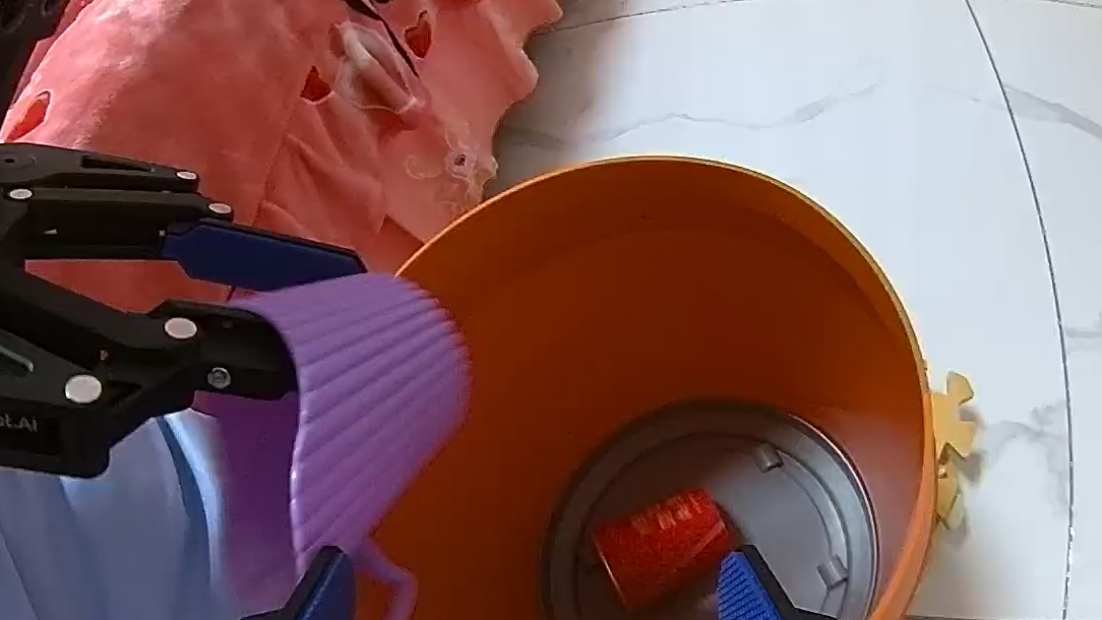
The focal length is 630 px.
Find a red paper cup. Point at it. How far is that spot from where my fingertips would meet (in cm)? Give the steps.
Where the fingertips would meet: at (534, 571), depth ≈ 12.9 cm
Red paper cup: at (653, 550), depth ≈ 40.8 cm
Ahead = object depth - fingertip depth = 40.8 - 12.9 = 27.9 cm
Right of the fingertips ≈ 8.2 cm
Down from the fingertips ≈ 6.5 cm
Total distance = √(ahead² + right² + down²) = √(27.9² + 8.2² + 6.5²) = 29.8 cm
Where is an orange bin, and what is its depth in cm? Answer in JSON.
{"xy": [608, 293], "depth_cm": 31.5}
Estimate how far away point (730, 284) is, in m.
0.29
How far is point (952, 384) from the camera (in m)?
0.45
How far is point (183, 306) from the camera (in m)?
0.12
